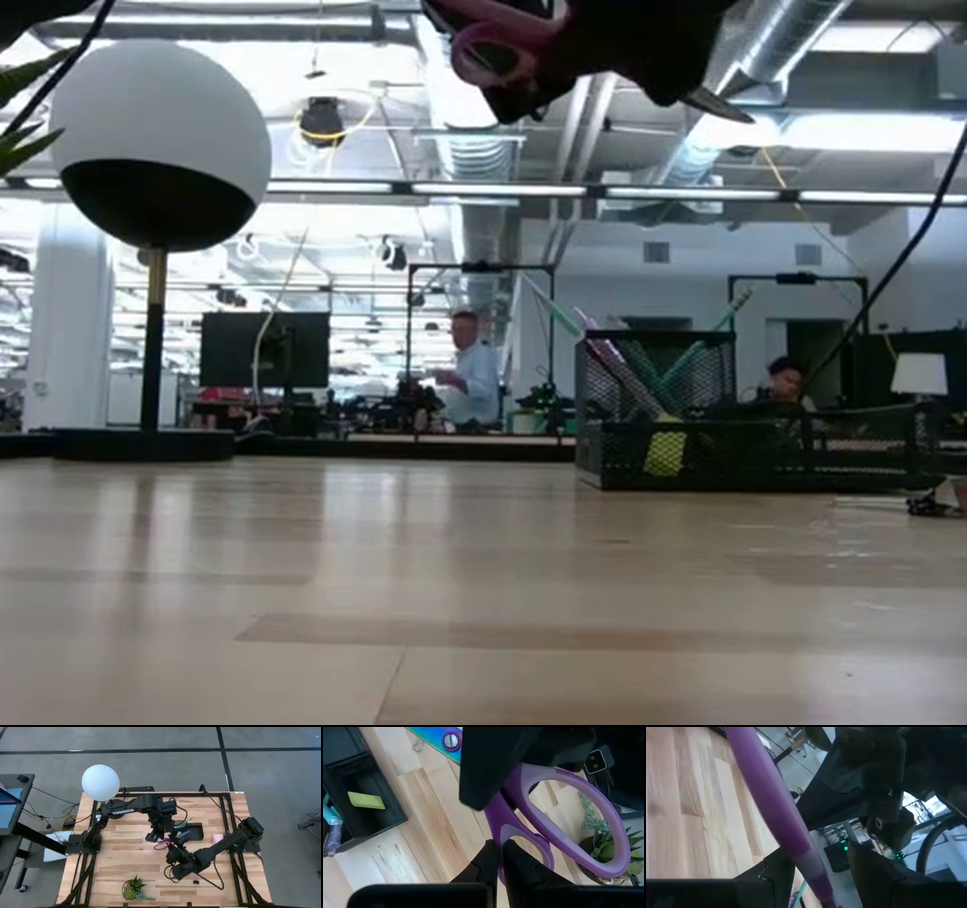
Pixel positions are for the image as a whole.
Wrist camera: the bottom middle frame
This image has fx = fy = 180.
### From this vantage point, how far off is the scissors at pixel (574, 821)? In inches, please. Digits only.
15.6

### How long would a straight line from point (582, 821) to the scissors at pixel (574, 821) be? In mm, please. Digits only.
22

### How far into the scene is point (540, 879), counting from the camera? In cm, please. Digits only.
6.1

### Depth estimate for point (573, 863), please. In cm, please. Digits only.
38.9

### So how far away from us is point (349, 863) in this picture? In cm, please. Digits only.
27.6

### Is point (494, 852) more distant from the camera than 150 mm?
No.

